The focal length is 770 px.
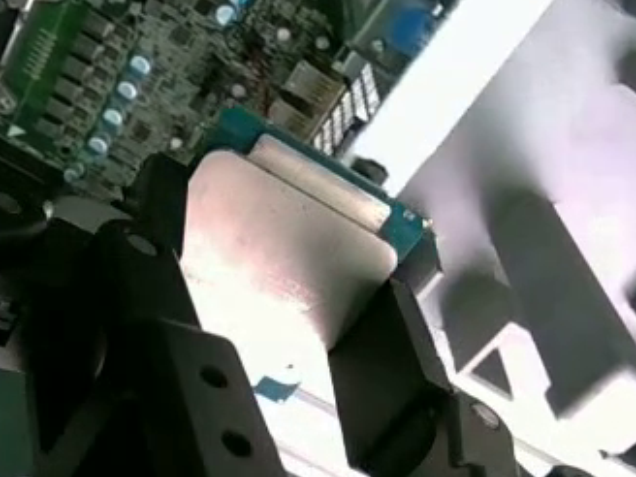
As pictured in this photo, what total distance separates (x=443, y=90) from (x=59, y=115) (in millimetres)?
205

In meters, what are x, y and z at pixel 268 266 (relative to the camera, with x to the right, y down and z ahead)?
(-0.010, 0.006, 0.153)

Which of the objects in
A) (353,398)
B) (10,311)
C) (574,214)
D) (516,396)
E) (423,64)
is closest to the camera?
(10,311)

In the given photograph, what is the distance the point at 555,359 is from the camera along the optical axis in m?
0.281

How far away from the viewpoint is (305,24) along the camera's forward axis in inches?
12.59

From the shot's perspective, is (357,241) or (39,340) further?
(357,241)

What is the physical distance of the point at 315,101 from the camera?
31.8 centimetres

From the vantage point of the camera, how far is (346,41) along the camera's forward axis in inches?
11.77

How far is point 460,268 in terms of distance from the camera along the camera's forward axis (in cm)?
38.9

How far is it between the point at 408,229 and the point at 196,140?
0.204 meters

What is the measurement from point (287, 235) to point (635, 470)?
1.051 ft

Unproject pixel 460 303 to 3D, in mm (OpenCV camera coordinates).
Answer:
(70, 33, 396)

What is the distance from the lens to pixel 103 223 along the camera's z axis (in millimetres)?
123

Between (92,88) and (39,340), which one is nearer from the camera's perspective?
(39,340)

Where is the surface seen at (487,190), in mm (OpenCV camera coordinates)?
(77, -21, 370)

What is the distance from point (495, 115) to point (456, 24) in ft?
0.616

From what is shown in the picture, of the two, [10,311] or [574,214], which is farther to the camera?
[574,214]

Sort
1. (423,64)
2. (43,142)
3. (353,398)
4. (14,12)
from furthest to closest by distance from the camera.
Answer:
(43,142) > (14,12) > (423,64) > (353,398)

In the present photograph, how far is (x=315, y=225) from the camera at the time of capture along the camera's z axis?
15.0cm

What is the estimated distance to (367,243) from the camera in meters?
0.153

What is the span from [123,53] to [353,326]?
0.209 m

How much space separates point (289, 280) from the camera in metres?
0.155

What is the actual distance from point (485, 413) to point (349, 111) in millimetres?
164
